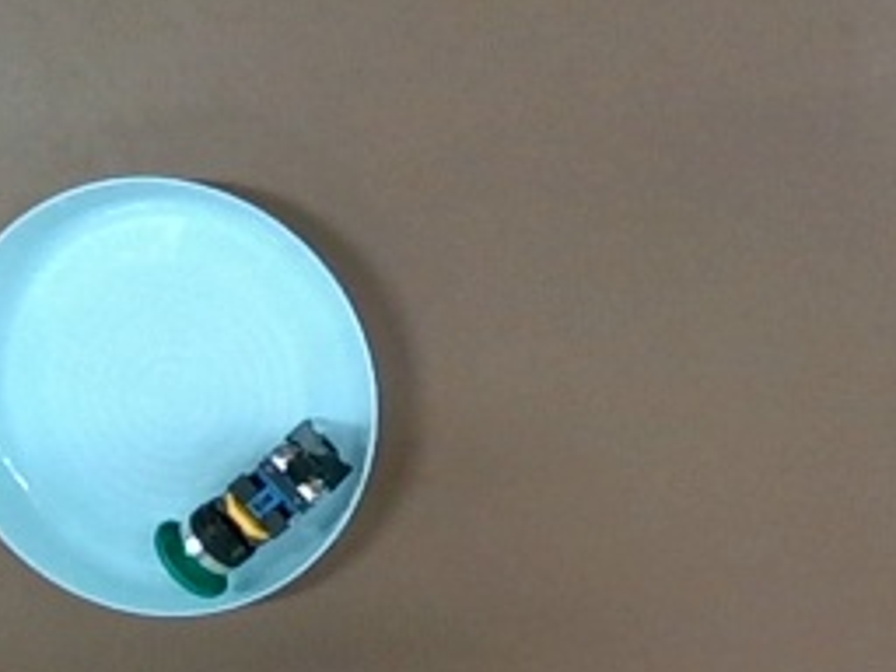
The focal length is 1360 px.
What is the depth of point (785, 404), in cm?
56.3
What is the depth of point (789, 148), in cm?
54.7
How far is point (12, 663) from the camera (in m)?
0.598
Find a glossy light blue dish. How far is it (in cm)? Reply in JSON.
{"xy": [141, 337], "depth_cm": 57.1}
